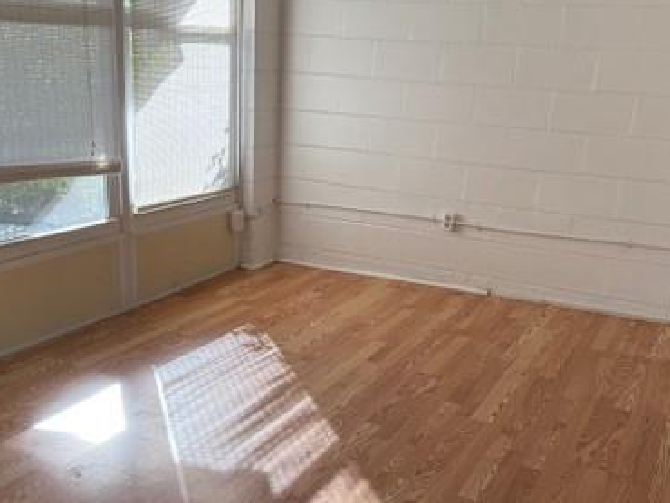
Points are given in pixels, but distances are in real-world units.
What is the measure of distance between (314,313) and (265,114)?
1440 millimetres

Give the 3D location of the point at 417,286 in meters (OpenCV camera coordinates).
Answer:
(0.50, 0.22, 5.01)

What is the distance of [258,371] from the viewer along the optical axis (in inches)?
140

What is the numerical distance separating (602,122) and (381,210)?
138cm

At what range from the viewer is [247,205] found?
5146mm

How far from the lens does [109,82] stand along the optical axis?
389 cm

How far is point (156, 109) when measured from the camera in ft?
14.1

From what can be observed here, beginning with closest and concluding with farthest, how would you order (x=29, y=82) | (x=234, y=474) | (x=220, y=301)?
(x=234, y=474) < (x=29, y=82) < (x=220, y=301)

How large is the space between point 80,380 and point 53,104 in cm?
121

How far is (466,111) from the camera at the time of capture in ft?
15.6

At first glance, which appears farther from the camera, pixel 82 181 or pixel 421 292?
pixel 421 292

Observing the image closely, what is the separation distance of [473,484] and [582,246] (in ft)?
7.58

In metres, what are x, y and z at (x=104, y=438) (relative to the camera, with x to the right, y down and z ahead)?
(-0.83, 0.67, 2.87)

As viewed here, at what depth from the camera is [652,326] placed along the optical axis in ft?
14.5

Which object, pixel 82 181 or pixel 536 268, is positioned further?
pixel 536 268

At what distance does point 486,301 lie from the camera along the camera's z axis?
4.77 m

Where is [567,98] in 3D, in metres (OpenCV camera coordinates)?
(1.26, -0.82, 4.51)

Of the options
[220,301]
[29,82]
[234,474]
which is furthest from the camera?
[220,301]

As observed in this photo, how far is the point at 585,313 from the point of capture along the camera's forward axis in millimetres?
4593

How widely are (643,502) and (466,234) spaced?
250 cm

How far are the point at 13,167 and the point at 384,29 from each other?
2345mm

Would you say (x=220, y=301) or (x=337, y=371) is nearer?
(x=337, y=371)

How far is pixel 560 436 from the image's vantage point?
3035 mm
